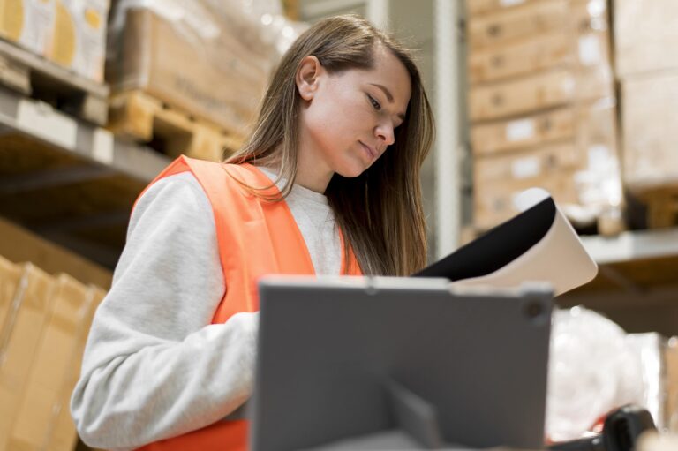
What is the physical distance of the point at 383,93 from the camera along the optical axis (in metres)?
1.82

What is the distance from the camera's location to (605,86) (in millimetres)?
4195

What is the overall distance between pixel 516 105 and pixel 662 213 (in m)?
0.96

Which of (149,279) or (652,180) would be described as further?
(652,180)

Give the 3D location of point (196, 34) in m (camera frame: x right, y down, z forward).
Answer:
(-0.63, -0.85, 3.65)

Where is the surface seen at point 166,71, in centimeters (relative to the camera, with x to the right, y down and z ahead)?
(-73, -66, 349)

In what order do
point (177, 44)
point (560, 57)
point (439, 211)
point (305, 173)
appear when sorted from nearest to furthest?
point (305, 173) < point (177, 44) < point (560, 57) < point (439, 211)

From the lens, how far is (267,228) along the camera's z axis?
5.15ft

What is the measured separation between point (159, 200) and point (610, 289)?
4279 mm

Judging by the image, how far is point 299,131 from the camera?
1864 mm

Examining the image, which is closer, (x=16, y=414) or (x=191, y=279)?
(x=191, y=279)

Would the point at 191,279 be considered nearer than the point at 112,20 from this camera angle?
Yes

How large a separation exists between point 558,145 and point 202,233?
10.4 feet

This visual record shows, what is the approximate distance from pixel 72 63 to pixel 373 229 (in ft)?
5.73

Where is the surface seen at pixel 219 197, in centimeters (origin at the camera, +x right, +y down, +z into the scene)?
(-22, -5, 152)

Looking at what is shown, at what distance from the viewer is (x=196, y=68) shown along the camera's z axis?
144 inches

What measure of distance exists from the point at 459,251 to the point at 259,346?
16.8 inches

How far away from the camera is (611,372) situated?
3326 mm

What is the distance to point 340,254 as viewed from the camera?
1806mm

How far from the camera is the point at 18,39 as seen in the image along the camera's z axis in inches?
116

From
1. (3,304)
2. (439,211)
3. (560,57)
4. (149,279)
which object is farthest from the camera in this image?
(439,211)

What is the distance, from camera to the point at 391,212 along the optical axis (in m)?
2.03

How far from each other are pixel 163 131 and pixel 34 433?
1481mm
